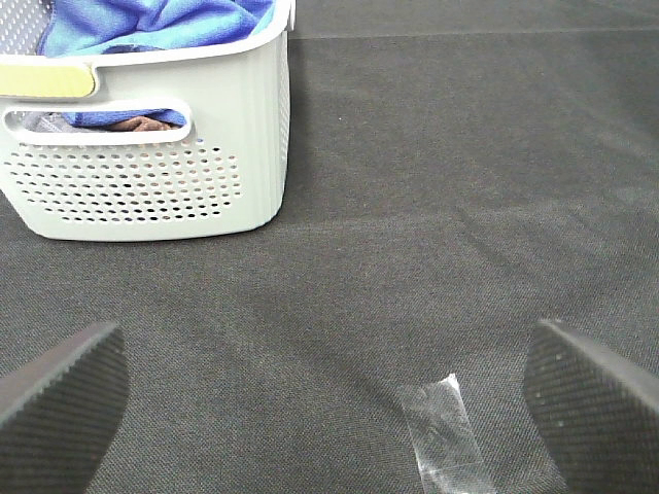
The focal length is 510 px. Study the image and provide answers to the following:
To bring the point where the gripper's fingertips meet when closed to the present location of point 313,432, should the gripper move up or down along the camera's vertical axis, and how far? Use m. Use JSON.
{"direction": "down", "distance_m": 0.112}

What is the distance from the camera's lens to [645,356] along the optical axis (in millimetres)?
392

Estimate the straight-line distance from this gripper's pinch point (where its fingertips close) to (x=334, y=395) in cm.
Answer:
26.6

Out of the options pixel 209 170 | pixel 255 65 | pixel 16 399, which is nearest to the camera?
pixel 16 399

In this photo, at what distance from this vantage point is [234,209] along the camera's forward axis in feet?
1.435

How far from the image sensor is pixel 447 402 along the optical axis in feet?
1.204

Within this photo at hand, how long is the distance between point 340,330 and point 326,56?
0.404m

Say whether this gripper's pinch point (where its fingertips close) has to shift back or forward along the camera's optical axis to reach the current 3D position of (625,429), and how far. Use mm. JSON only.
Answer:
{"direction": "back", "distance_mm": 34}

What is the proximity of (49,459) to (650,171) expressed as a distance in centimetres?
58.8

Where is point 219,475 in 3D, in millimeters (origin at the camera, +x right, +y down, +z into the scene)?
(-70, 164, 334)

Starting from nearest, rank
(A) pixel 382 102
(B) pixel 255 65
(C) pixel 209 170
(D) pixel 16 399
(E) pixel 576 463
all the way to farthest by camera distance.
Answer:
1. (D) pixel 16 399
2. (E) pixel 576 463
3. (B) pixel 255 65
4. (C) pixel 209 170
5. (A) pixel 382 102

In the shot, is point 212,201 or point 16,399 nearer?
point 16,399

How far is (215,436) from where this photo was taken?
0.351 metres

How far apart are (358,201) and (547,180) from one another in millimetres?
194

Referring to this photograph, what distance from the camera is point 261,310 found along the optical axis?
0.416m

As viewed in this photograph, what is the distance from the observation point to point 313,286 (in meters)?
0.431

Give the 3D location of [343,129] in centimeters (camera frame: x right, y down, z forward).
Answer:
(1.8, -10.7, 57.0)

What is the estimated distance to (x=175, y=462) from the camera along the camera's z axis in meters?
0.340

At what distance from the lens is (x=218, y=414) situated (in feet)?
1.183

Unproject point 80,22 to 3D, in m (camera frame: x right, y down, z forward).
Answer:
(-0.262, -0.215, 0.545)

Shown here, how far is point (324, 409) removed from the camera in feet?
1.192

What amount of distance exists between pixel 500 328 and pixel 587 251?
123mm

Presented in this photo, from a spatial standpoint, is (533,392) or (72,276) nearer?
(533,392)

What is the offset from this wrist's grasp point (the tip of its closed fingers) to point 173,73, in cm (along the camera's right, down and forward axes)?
(-9.7, -12.7, 20.0)

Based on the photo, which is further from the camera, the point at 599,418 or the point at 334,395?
the point at 334,395

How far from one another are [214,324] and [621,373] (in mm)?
350

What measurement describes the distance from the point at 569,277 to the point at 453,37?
0.399 m
